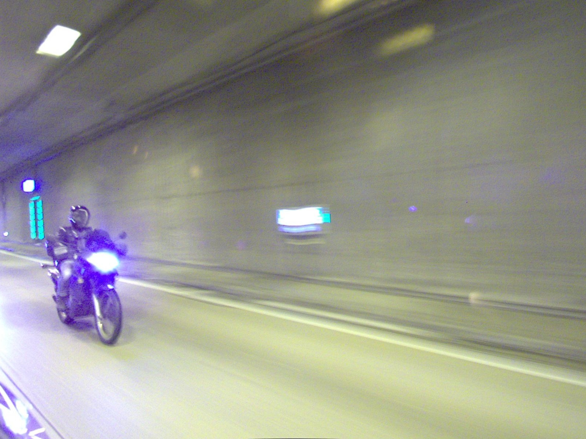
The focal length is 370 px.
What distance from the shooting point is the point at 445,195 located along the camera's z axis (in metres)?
5.68

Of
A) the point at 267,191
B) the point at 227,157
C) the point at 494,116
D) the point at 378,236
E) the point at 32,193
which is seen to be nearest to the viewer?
the point at 494,116

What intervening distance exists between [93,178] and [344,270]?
41.6 feet

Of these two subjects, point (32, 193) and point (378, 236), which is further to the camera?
point (32, 193)

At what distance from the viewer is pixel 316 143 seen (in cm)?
734

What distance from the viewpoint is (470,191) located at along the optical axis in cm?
538

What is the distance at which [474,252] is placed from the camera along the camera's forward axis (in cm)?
547

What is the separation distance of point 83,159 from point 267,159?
11472 mm

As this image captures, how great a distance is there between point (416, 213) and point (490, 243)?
118cm

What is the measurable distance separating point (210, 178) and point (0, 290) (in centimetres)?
533

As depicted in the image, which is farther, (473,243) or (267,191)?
(267,191)

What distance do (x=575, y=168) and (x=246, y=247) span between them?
6442 mm

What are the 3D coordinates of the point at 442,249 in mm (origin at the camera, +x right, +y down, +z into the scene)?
(2378, 468, 5774)

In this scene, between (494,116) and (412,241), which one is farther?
(412,241)

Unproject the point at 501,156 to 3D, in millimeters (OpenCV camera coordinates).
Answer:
(2945, -863, 5122)

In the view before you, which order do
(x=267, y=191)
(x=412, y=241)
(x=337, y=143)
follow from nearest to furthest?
(x=412, y=241)
(x=337, y=143)
(x=267, y=191)

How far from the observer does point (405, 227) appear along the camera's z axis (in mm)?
6112

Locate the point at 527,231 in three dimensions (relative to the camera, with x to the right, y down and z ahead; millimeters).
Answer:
(3216, 160, 4983)

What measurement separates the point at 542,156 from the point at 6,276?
43.0 feet

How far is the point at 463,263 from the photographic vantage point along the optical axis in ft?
18.2

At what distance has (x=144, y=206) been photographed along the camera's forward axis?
40.2 ft

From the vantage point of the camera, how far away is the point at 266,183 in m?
8.26

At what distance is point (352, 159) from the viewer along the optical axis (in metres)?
6.78
